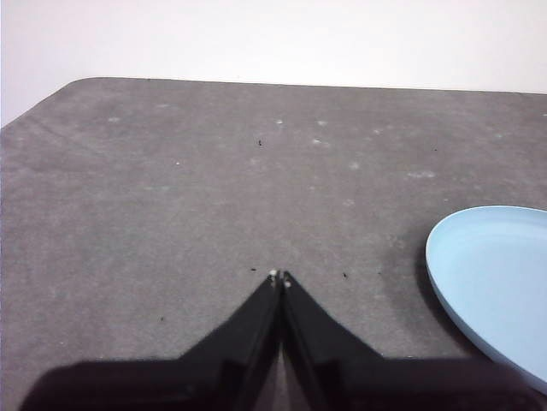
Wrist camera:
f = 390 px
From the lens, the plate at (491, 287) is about 12 inches away.
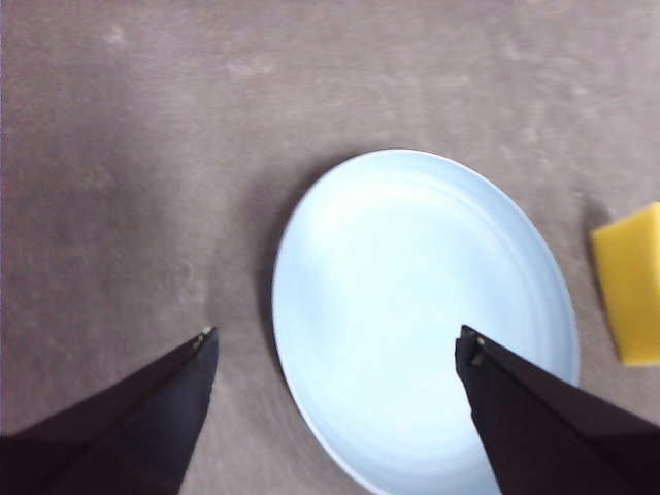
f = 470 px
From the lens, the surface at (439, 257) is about 12 inches away.
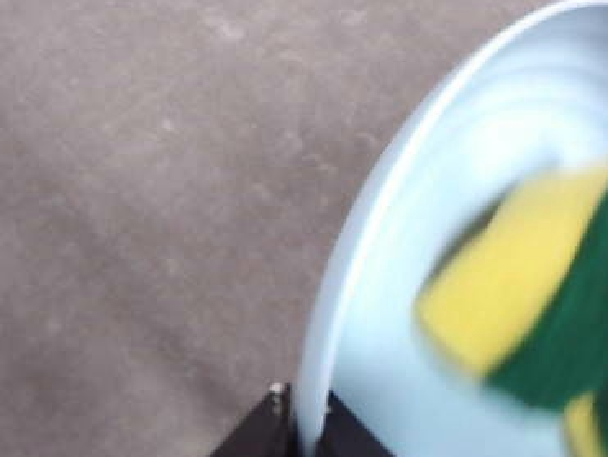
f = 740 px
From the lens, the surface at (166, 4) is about 19 inches away.
